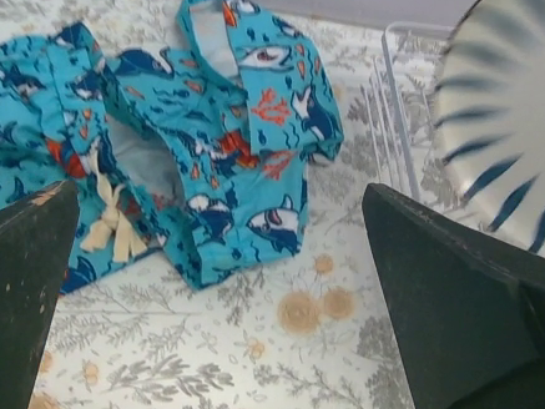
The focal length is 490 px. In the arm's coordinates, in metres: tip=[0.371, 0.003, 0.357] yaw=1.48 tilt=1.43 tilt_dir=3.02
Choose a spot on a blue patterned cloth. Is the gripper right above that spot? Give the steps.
Blue patterned cloth: pixel (207, 130)
Where the gripper would land: (164, 349)
Offset right in the image: about 0.028 m
Offset up in the image: about 0.203 m
Image right, in the arm's axes = (cos(yaw), sin(yaw)) = (cos(1.48), sin(1.48)) = (0.091, 0.996)
Image up, in the arm's axes = (-sin(yaw), cos(yaw)) = (-0.996, 0.091)
Move = offset right * image right + offset up * image up = 0.028 * (0.091, 0.996) + 0.203 * (-0.996, 0.091) = (-0.200, 0.046) m
Target = tip + move = (0.371, 0.003) + (-0.200, 0.046) = (0.171, 0.049) m
Length of the move = sqrt((-0.200)^2 + 0.046^2) = 0.205 m
Lined up (within 0.02 m)? 0.205 >= 0.02, so no
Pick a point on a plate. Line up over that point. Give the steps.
Plate: pixel (535, 99)
Where the gripper would land: (164, 349)
Offset right in the image: about 0.211 m
Offset up in the image: about 0.117 m
Image right, in the arm's axes = (cos(yaw), sin(yaw)) = (cos(1.48), sin(1.48)) = (0.091, 0.996)
Image up, in the arm's axes = (-sin(yaw), cos(yaw)) = (-0.996, 0.091)
Move = offset right * image right + offset up * image up = 0.211 * (0.091, 0.996) + 0.117 * (-0.996, 0.091) = (-0.097, 0.221) m
Target = tip + move = (0.371, 0.003) + (-0.097, 0.221) = (0.274, 0.224) m
Length of the move = sqrt((-0.097)^2 + 0.221^2) = 0.241 m
Lined up before moving (within 0.02 m)? 0.241 >= 0.02, so no
